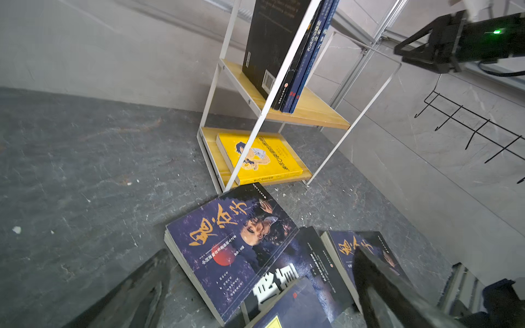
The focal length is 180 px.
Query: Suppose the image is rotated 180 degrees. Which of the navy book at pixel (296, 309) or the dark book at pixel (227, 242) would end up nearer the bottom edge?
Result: the dark book
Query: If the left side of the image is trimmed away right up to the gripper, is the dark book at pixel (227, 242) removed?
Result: yes
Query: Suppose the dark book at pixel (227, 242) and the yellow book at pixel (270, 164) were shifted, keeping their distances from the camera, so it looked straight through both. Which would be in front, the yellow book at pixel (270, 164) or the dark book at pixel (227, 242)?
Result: the dark book
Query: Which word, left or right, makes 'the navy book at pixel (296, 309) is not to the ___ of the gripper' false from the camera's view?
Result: right
